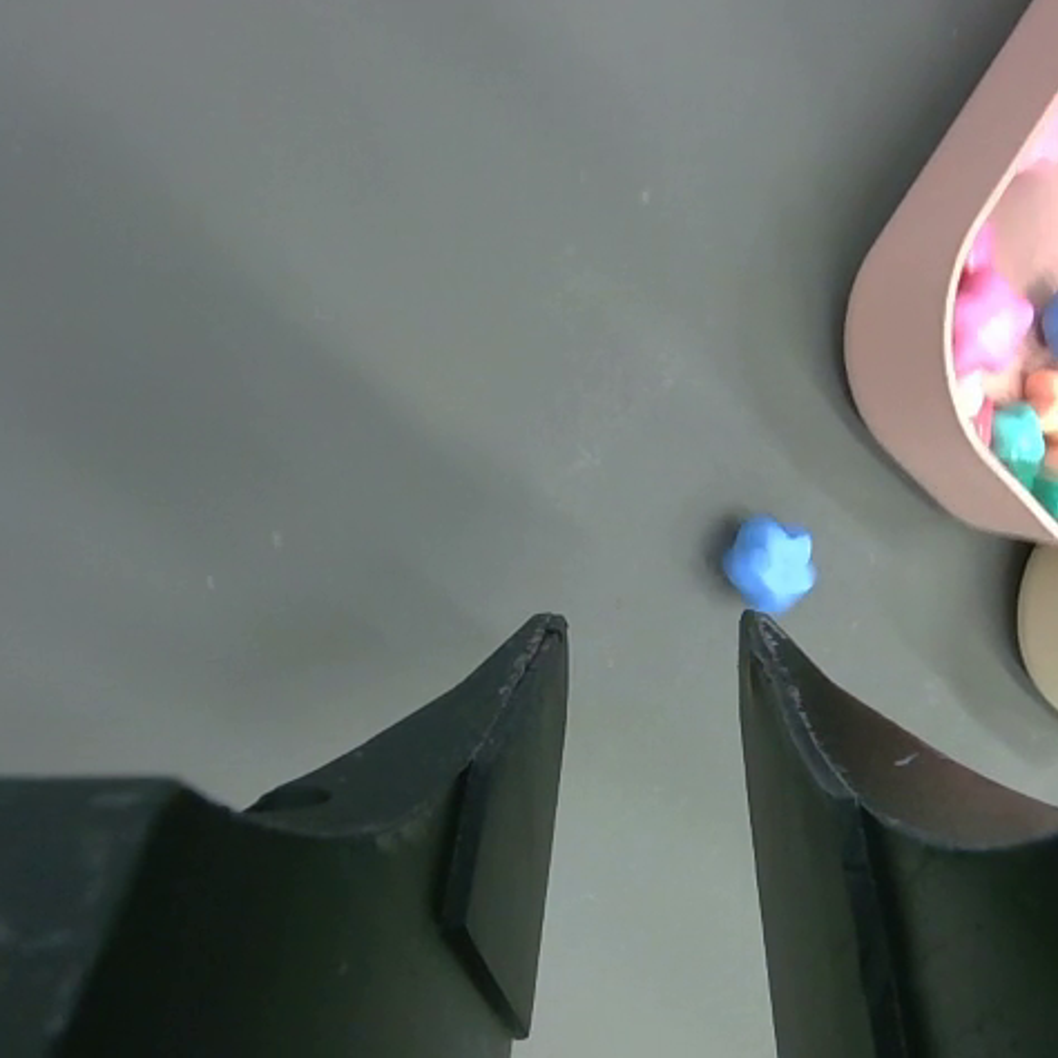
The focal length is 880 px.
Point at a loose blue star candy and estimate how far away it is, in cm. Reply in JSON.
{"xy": [771, 563], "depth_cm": 21.1}
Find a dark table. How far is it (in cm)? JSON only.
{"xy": [255, 322], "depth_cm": 16.8}
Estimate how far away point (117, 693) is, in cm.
16.5
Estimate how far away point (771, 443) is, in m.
0.22
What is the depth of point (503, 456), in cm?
19.3
